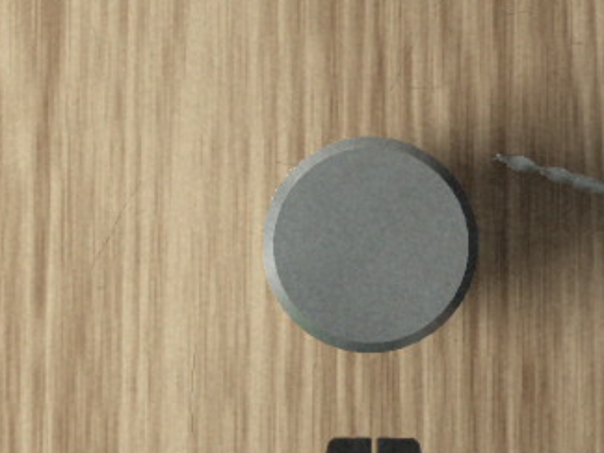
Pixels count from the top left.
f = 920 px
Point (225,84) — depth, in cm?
41.9 cm
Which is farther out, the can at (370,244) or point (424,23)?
point (424,23)
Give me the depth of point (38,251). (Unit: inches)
16.5 in
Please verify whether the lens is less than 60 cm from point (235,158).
yes
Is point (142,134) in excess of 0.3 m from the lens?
yes
